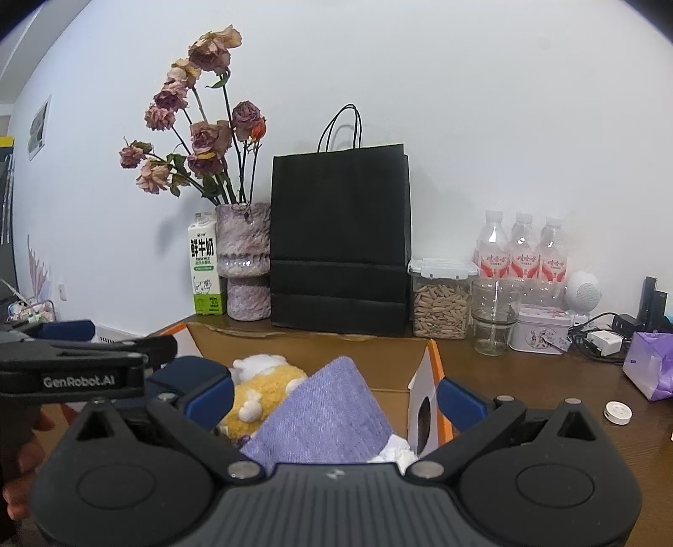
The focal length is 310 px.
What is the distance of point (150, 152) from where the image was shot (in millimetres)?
562

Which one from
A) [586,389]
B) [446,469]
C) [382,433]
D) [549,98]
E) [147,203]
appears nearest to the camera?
[446,469]

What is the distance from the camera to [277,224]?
565 mm

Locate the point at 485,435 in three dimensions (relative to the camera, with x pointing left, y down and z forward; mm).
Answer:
(-37, 33, 68)

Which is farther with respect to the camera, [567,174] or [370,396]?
[567,174]

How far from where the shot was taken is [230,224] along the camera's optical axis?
1.894ft

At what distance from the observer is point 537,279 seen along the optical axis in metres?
0.49

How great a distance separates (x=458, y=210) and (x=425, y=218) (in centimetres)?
6.8

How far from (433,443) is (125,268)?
43.17 inches

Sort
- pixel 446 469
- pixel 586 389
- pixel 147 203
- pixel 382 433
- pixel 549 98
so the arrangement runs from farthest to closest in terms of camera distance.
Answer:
pixel 147 203
pixel 549 98
pixel 586 389
pixel 382 433
pixel 446 469

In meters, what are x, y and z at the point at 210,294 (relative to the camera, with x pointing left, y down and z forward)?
(0.290, -0.021, 0.672)

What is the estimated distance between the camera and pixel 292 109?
60.0 cm

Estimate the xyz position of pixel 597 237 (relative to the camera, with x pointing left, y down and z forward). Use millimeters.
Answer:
(-535, -137, 468)

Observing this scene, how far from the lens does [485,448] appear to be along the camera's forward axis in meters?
0.06

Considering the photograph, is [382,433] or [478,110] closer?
[382,433]

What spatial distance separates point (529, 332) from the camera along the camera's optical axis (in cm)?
44.5

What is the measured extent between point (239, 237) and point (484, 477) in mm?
598

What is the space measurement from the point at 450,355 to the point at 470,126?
43.8cm

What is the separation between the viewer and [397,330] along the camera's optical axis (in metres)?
0.53

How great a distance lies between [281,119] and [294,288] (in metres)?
0.39

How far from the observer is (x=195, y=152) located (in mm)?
462

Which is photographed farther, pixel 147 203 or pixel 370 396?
pixel 147 203

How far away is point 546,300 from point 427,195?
0.31m
